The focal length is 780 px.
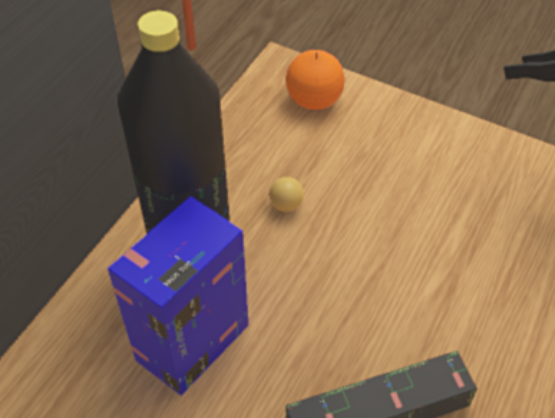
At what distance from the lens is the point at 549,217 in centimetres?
90.7

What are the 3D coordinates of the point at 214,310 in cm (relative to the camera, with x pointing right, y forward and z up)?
(-5.8, 72.7, -9.4)

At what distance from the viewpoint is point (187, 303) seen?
674 millimetres

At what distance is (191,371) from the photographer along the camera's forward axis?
29.72 inches

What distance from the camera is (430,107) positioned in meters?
1.024

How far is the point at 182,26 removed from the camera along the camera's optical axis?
2.554 meters

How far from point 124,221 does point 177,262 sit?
25.3cm

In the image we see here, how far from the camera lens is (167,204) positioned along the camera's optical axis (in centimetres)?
74.0

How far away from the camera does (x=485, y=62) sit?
2457mm

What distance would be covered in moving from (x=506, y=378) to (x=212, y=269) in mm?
326

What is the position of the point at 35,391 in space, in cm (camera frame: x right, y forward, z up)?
(-23.4, 77.2, -17.7)

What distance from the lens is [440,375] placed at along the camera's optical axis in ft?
2.407

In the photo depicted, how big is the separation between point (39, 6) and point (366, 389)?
703 mm

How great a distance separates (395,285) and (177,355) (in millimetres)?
263
